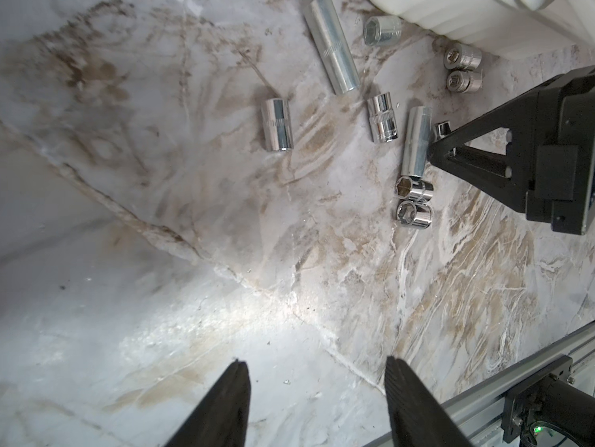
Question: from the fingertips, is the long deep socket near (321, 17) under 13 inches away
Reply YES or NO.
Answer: YES

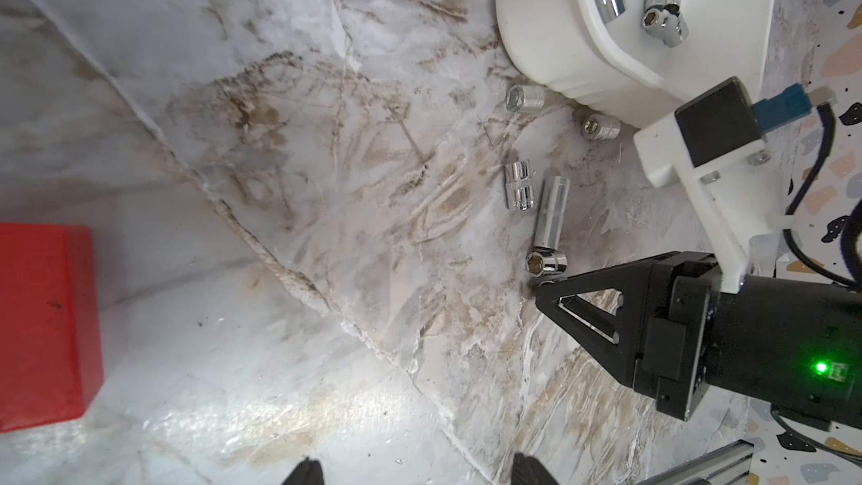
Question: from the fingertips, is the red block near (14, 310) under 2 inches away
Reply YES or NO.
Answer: NO

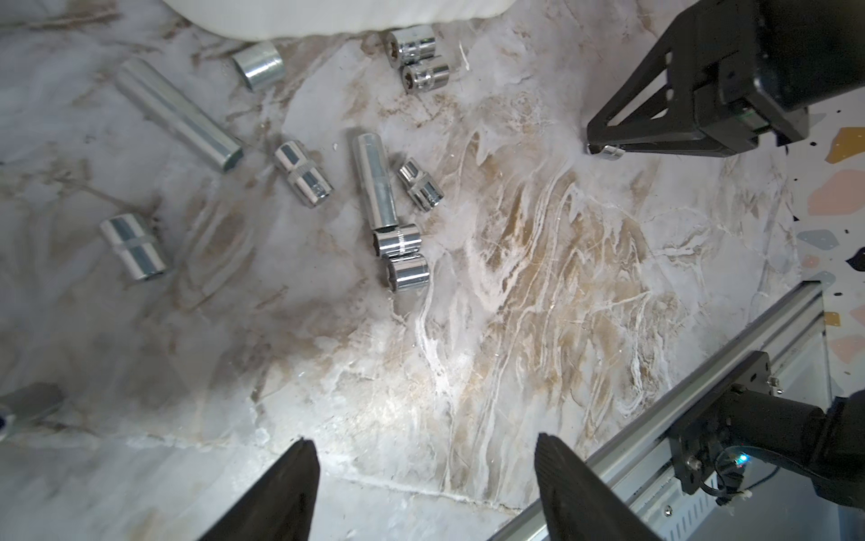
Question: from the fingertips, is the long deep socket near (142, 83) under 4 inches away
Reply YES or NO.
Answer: NO

